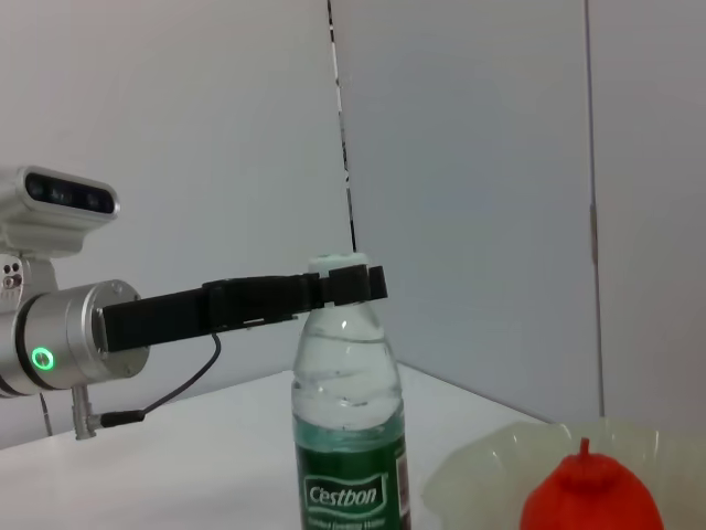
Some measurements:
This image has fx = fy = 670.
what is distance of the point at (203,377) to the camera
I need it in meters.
0.843
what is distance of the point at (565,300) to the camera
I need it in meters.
0.614
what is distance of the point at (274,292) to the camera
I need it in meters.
0.332
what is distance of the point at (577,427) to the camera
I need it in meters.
0.517
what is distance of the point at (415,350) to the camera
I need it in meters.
0.839
